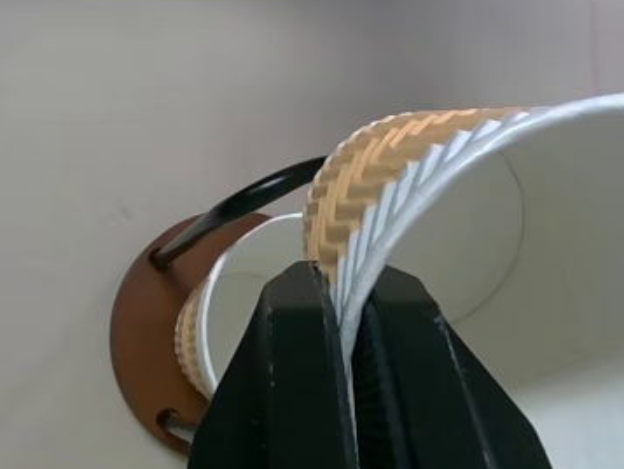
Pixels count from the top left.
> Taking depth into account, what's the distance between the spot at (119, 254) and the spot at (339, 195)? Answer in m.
Around 0.214 m, point to point.
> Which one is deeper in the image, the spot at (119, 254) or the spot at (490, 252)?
The spot at (119, 254) is further away.
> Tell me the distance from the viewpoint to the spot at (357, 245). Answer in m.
It's roughly 0.080 m from the lens.
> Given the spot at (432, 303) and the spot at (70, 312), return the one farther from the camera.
The spot at (70, 312) is more distant.
